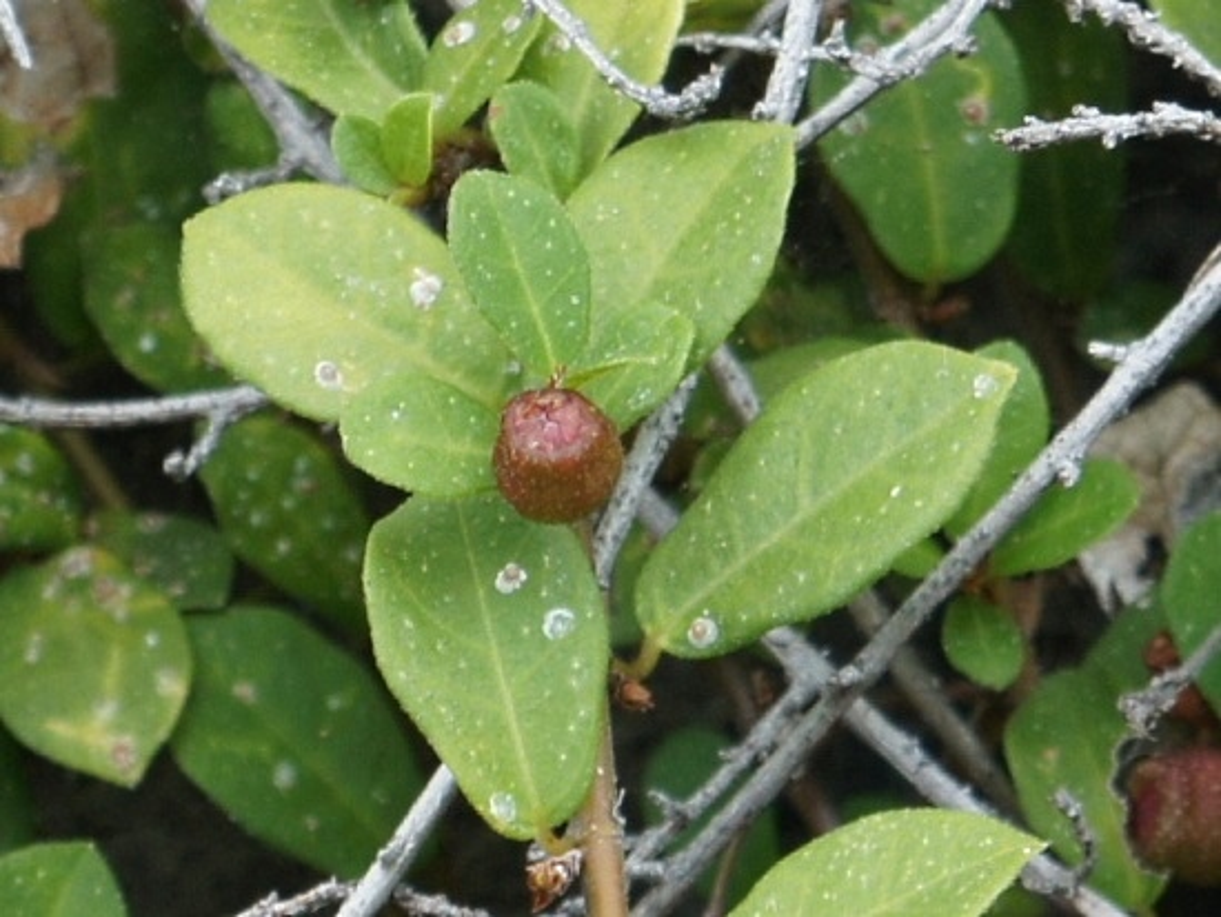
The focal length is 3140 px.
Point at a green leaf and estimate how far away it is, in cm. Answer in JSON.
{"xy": [824, 494], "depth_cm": 19.6}
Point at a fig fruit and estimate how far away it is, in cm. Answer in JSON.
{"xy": [556, 456], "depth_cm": 18.6}
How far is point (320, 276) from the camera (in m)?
0.199
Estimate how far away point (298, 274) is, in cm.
19.9
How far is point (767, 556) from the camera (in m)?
0.199
